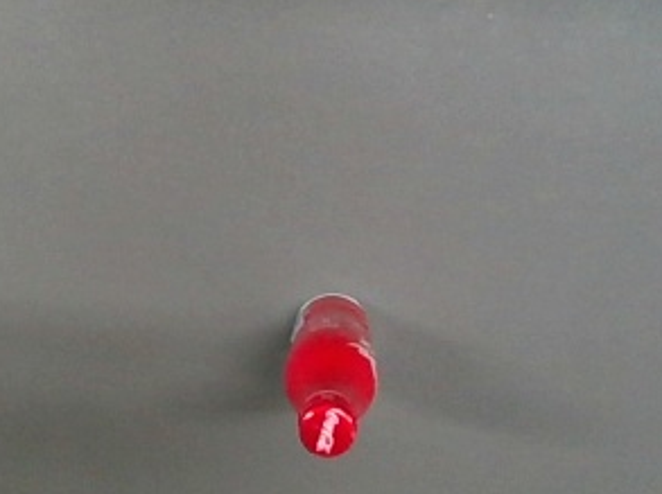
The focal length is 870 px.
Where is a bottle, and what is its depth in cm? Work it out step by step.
Position in the image: (328, 375)
Endpoints: (285, 375), (376, 375)
Size in the image = 376 - 285 = 91 px
Physical size ~ 5.0 cm
Depth = focal length * physical size / size in the image = 870 * 5.0 / 91 = 47.8 cm
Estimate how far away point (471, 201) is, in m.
0.580
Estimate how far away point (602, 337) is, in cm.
58.8
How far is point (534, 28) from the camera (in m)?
0.559
